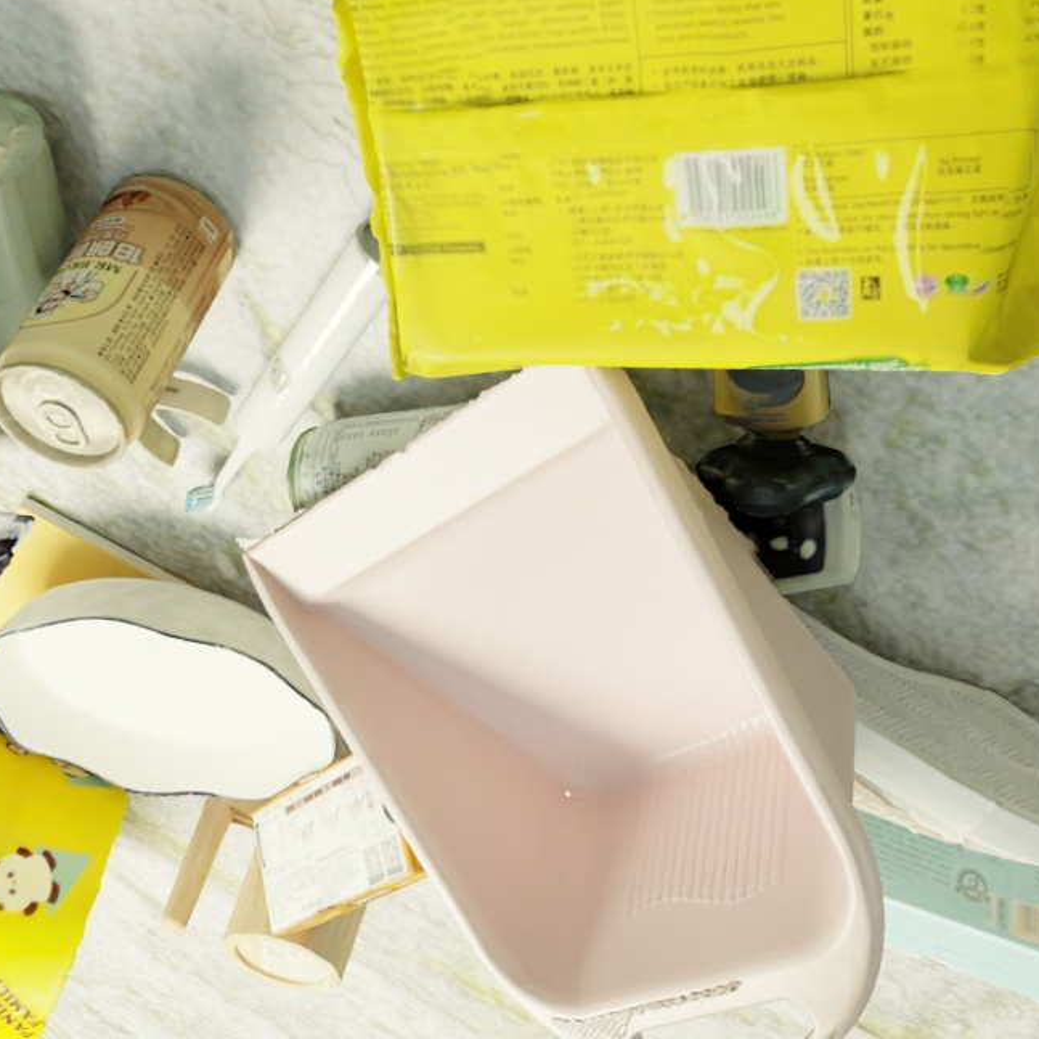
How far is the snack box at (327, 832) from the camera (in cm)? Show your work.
Endpoints: (269, 928), (411, 849)
Real span ≈ 9.2 cm
Span in pixels = sqrt((411 - 269)^2 + (928 - 849)^2) = 162 px
Focal length ≈ 1470 px
Depth = focal length * real span / span in pixels = 1470 * 9.2 / 162 = 83.5 cm
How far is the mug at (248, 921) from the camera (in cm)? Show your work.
Endpoints: (180, 863), (358, 933)
Real span ≈ 12.3 cm
Span in pixels = sqrt((358 - 180)^2 + (933 - 863)^2) = 191 px
Depth = focal length * real span / span in pixels = 1470 * 12.3 / 191 = 94.7 cm
